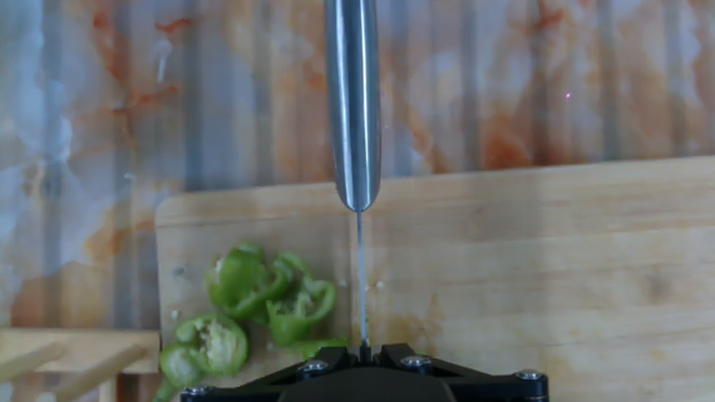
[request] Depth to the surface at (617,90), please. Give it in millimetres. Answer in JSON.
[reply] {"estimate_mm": 329}
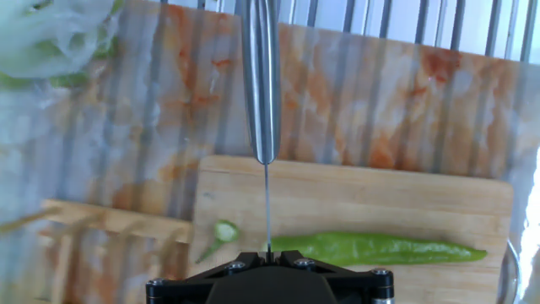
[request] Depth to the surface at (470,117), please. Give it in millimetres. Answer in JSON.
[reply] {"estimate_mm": 424}
